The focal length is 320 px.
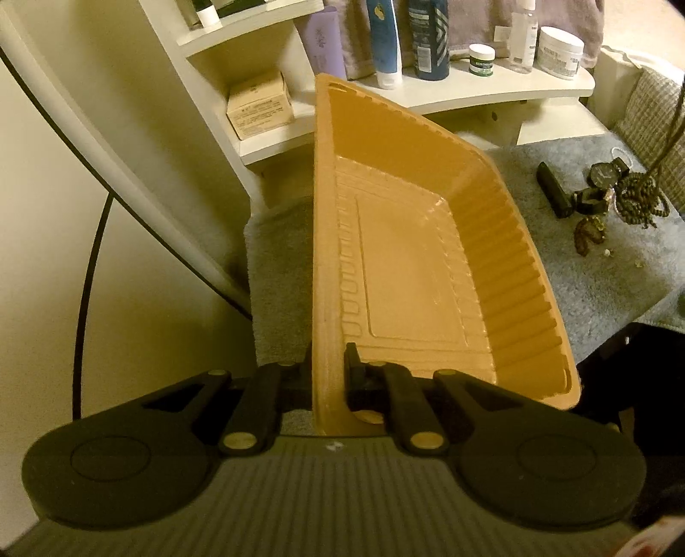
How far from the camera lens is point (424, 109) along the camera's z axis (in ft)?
0.937

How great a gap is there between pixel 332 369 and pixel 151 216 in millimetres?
388

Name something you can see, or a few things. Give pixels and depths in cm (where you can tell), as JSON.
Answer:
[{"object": "watch", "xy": [604, 173]}, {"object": "grey mat", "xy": [600, 279], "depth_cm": 25.2}, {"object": "checked cushion", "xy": [650, 115]}, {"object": "curved pole", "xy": [107, 171], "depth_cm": 29.7}, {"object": "black bar", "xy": [554, 188], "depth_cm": 29.6}, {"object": "small carton", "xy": [259, 102], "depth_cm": 27.2}]

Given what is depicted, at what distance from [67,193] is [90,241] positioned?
6.0 cm

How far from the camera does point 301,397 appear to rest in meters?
0.092

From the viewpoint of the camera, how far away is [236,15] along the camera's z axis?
191 millimetres

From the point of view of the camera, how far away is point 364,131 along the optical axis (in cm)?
25.0

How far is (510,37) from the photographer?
0.859ft

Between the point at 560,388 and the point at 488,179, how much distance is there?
0.198 meters

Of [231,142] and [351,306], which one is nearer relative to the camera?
[351,306]

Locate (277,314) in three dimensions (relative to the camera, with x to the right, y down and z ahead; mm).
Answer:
(-54, 39, 309)

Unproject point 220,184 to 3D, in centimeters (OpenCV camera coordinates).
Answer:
(-16.7, -13.2, 44.2)

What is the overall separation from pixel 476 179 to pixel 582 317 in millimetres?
174

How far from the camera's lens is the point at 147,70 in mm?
259

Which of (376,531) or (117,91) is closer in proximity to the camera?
(376,531)

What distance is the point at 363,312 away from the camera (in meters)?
0.200

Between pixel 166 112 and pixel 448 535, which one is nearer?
pixel 448 535

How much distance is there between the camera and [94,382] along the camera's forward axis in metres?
0.228
